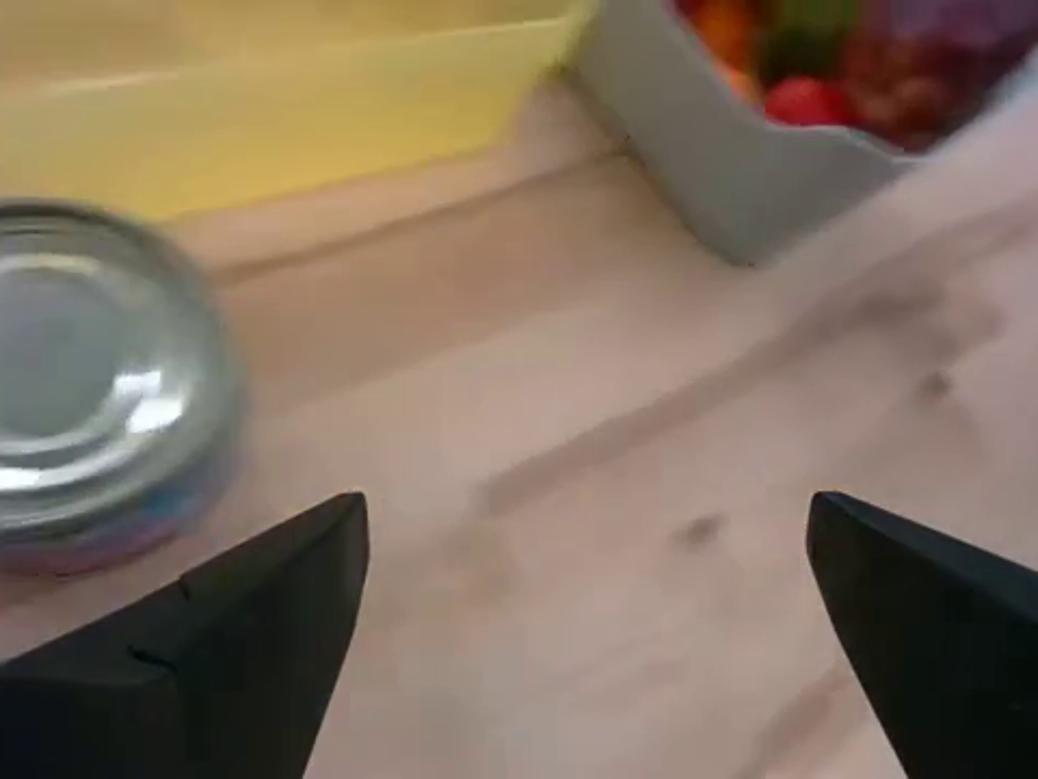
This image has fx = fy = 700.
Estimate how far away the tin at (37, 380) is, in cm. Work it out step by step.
Physical size ≈ 8.4 cm
Opposite edges: (37, 202), (37, 565)
Size in pixels = 565 - 202 = 363 px
Distance = focal length · physical size / size in pixels = 700 · 8.4 / 363 = 16.2 cm
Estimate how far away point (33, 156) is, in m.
0.161
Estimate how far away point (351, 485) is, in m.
0.208
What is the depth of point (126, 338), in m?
0.159
